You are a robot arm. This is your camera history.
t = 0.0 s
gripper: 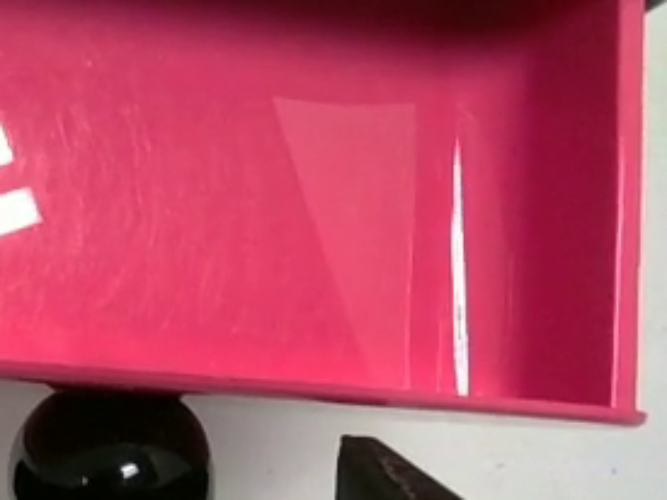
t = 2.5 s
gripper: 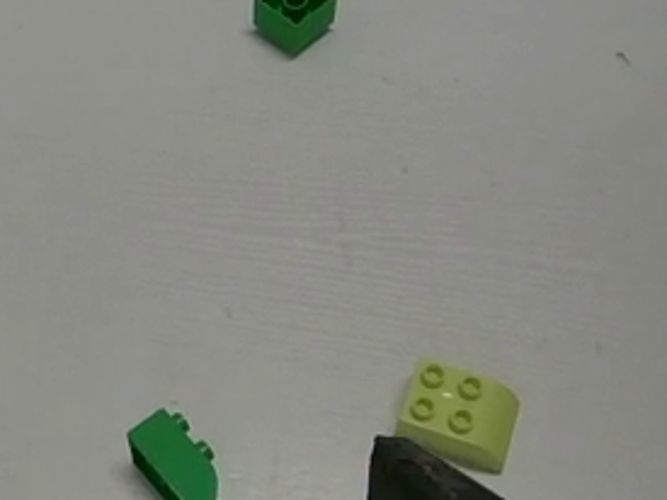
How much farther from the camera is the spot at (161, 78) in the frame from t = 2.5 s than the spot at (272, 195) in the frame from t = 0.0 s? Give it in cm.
34.0 centimeters
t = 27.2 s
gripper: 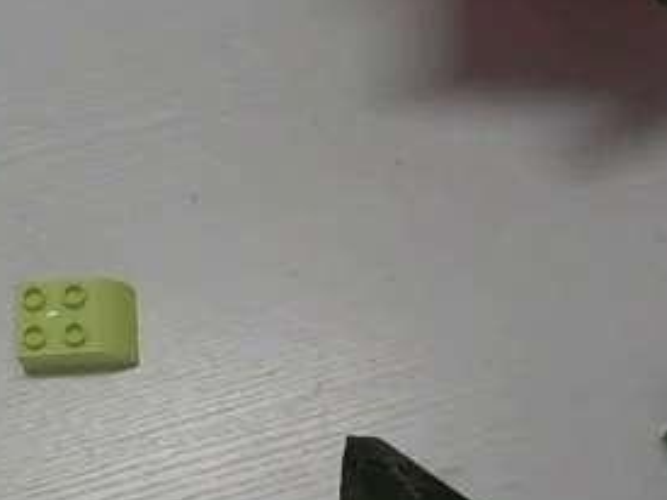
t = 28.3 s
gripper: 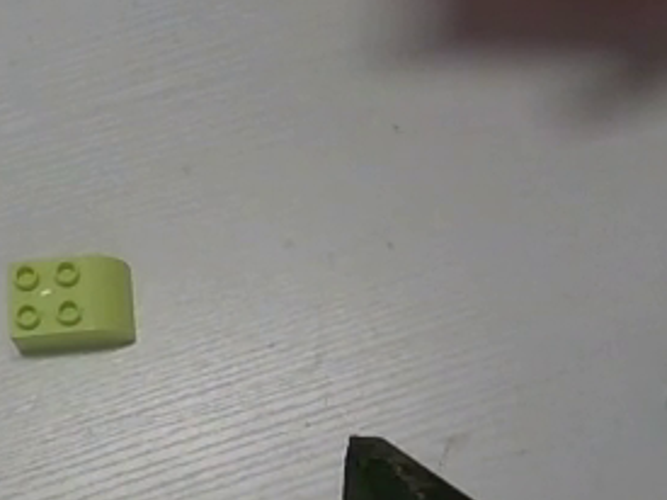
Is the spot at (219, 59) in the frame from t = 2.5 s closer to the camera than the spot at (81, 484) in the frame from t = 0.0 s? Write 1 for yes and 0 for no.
0
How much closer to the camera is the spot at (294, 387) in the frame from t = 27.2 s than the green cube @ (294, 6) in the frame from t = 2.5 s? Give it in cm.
14.2 centimeters
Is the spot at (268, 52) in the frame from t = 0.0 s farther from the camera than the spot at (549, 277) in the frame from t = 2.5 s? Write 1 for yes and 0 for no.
0
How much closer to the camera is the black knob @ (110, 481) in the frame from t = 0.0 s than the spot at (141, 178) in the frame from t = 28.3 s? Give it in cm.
27.6 centimeters
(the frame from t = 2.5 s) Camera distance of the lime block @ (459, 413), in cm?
40.7 centimeters
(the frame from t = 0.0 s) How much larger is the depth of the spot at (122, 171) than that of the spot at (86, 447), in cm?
3.9 centimeters
